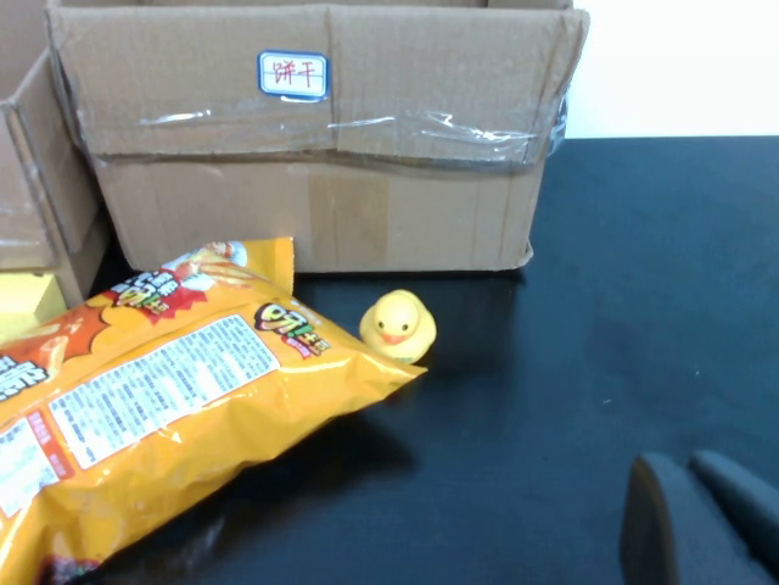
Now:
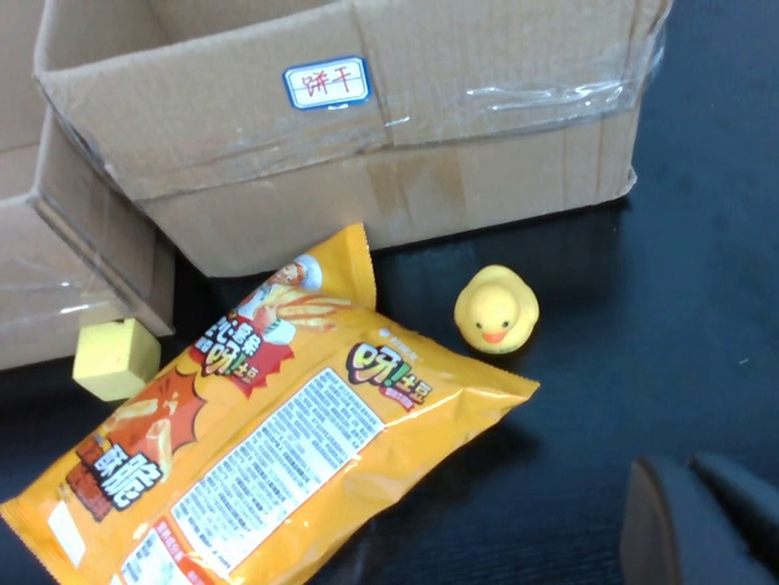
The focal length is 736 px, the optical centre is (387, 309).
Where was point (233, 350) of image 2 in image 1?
[148, 290]
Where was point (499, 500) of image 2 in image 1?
[371, 480]
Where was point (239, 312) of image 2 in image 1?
[162, 266]
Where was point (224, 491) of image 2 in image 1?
[108, 393]
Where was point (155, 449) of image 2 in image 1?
[46, 358]
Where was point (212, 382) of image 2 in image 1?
[120, 311]
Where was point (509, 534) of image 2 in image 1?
[375, 509]
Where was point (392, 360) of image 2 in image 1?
[298, 320]
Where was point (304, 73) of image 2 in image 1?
[276, 59]
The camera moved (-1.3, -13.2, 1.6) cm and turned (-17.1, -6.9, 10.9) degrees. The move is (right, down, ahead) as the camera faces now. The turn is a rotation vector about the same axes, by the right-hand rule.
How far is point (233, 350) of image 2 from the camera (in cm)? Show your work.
Same point in image 1: (148, 290)
Lens distortion: small
With the camera's turn undone = (148, 290) rotated by (17.1, 6.9, -10.9) degrees = (214, 106)
Parallax in y = 106 - 350 = -244 px
Pixels from centre = 106 - 309 = -203 px
Depth = (focal length × move down - pixels from centre × move ahead) / parallax = (736 × (-13.2) - (-203) × 1.6) / (-244) = (-9715.2 - (-324.8)) / (-244) = -9390.4 / (-244) = 38.5 cm
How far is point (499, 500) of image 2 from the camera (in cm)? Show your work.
Same point in image 1: (371, 480)
Lens distortion: small
With the camera's turn undone = (371, 480) rotated by (17.1, 6.9, -10.9) degrees = (471, 250)
Parallax in y = 250 - 500 = -250 px
Pixels from centre = 250 - 309 = -59 px
Depth = (focal length × move down - pixels from centre × move ahead) / parallax = (736 × (-13.2) - (-59) × 1.6) / (-250) = (-9715.2 - (-94.4)) / (-250) = -9620.8 / (-250) = 38.5 cm
